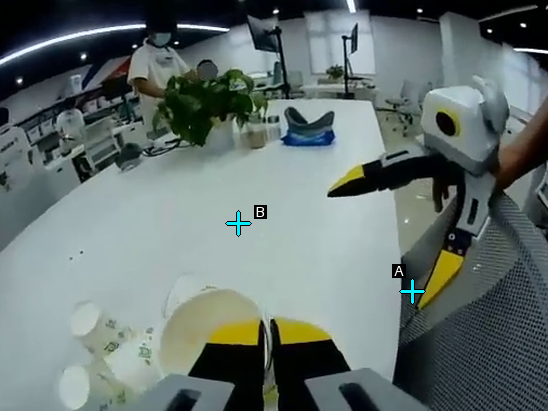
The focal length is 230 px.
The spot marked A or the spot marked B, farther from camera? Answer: That's the spot marked B.
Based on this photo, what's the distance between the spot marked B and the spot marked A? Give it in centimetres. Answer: I'd say 31.9 centimetres.
